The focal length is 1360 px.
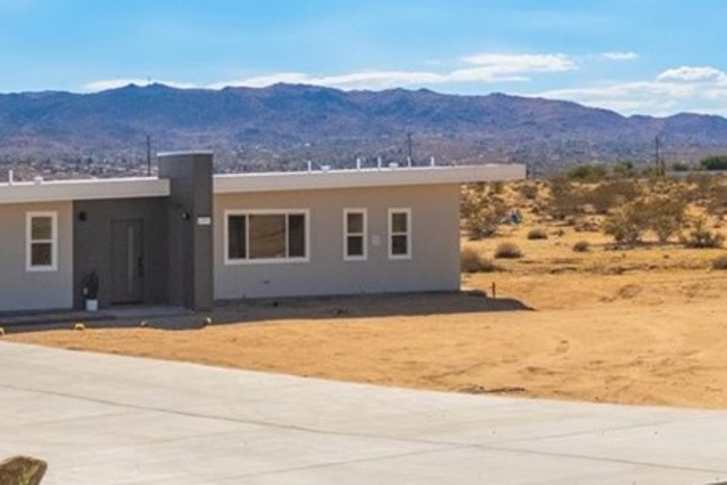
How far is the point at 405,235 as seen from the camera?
29.8 meters

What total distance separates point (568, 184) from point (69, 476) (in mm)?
59702

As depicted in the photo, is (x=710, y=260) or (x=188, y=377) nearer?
(x=188, y=377)

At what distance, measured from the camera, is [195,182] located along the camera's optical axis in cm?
2623

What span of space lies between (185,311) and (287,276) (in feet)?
10.5

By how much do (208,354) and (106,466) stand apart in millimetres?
9000

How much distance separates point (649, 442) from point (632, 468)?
4.22 feet

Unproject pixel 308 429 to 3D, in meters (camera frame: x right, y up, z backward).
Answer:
(-0.51, -1.70, -12.47)

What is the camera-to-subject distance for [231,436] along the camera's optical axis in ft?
39.6

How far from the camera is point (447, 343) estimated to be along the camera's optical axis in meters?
21.0

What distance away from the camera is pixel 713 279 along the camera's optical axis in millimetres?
32100

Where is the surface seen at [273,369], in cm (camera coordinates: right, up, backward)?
(-121, -169, -1814)

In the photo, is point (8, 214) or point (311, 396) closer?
point (311, 396)

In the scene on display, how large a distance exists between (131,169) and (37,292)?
44.1m

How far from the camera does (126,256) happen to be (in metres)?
27.1

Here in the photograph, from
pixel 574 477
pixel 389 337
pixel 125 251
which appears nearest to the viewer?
pixel 574 477

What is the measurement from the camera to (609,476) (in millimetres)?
9842

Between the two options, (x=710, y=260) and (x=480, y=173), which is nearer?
(x=480, y=173)

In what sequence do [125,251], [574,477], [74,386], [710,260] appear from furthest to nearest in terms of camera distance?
[710,260] → [125,251] → [74,386] → [574,477]

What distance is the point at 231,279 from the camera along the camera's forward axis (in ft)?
91.0

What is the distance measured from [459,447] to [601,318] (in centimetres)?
1384

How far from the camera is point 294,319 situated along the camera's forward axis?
81.4ft

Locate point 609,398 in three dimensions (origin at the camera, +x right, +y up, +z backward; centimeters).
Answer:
(269, -171, -1552)
